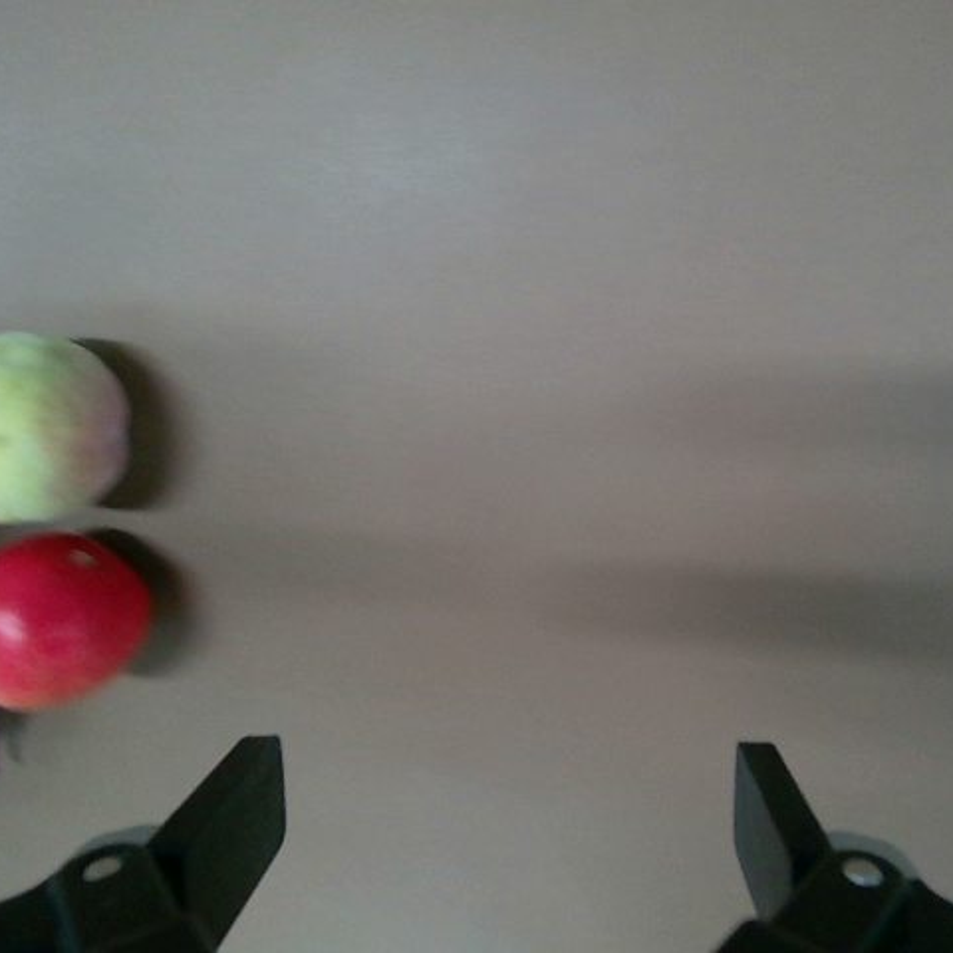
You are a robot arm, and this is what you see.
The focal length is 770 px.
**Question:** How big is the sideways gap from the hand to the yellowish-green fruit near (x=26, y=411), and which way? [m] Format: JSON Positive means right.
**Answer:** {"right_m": -0.20}

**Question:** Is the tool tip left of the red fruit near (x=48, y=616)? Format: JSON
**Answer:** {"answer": false}

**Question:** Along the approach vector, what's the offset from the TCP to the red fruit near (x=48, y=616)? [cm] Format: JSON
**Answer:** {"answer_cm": 16}

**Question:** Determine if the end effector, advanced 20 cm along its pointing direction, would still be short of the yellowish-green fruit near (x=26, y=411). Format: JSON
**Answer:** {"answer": false}

